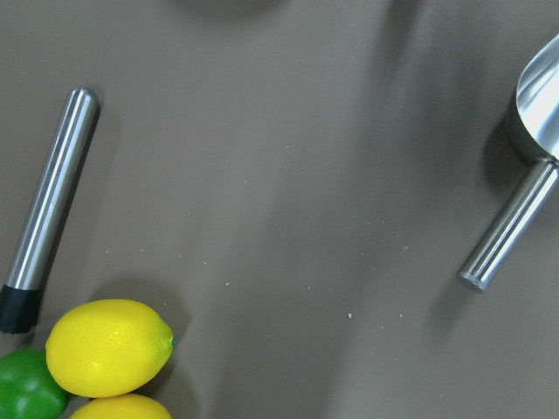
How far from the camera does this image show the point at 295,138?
325 mm

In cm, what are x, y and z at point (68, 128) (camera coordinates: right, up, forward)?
(-17.5, 6.6, 33.3)

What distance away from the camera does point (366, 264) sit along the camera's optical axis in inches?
12.03

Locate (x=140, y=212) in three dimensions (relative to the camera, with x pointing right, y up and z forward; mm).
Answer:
(-117, -4, 337)

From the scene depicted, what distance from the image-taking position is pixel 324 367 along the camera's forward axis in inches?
11.86

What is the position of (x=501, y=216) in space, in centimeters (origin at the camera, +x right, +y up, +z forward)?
(13.7, -0.5, 25.0)

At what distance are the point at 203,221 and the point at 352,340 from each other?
5.85 inches

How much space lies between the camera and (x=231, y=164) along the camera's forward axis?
330 millimetres

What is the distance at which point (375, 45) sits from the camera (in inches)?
12.77

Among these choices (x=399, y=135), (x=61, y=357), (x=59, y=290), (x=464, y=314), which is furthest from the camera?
(x=59, y=290)

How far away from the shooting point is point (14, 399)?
28.4 cm

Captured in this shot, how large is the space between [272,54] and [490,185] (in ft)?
0.66

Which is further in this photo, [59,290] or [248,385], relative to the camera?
[59,290]

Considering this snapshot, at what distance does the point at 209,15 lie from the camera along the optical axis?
0.35 m

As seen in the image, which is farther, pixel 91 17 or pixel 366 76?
pixel 91 17

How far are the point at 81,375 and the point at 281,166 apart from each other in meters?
0.20

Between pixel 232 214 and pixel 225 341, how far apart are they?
0.10 meters

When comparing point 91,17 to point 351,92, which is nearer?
point 351,92

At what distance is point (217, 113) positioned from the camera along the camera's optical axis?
13.28 inches

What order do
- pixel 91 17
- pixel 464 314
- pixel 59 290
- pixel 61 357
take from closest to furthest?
1. pixel 61 357
2. pixel 464 314
3. pixel 59 290
4. pixel 91 17

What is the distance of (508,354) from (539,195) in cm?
11.7

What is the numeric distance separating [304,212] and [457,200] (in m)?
0.12

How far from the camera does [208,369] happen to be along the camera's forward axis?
0.31 meters
